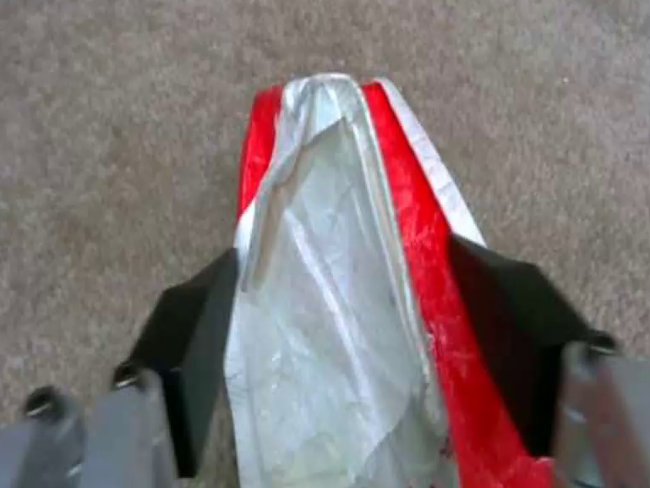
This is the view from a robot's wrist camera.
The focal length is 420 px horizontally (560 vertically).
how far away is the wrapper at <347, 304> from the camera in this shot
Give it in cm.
Around 11.6 centimetres.
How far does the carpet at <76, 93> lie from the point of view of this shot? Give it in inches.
Around 6.9 inches.
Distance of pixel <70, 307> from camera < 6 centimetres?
No.
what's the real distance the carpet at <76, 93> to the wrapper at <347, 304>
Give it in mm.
Around 142 millimetres.
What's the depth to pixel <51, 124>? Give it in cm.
Around 16.7 centimetres.
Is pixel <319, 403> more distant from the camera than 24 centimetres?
No.
